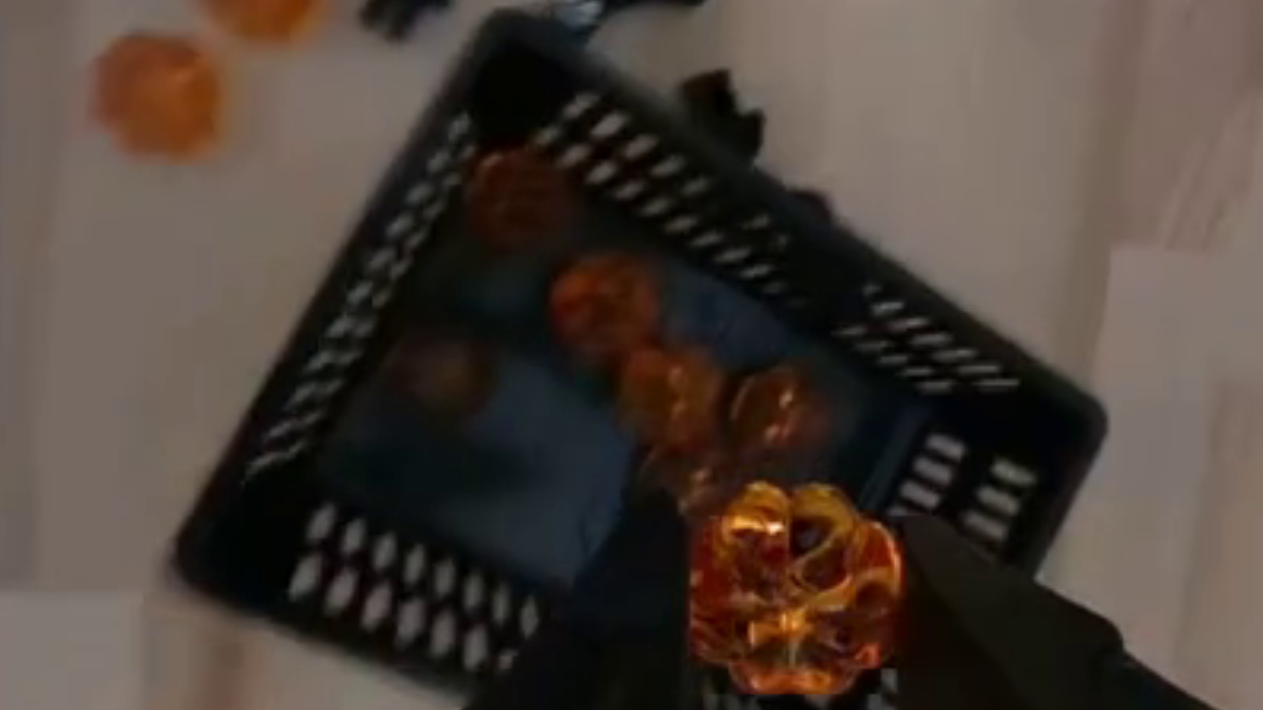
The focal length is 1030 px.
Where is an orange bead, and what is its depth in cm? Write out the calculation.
Pixel: (157, 103)
Edges: (152, 155), (164, 35)
Apparent size = √((164 − 152)² + (155 − 35)²) = 121 px
Physical size ≈ 2.3 cm
Distance from the camera = focal length × physical size ÷ apparent size = 1030 × 2.3 ÷ 121 = 19.6 cm
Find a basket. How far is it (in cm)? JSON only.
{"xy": [968, 450], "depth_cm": 25.0}
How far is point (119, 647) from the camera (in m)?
0.21
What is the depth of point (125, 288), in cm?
20.2
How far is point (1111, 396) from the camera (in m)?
0.29
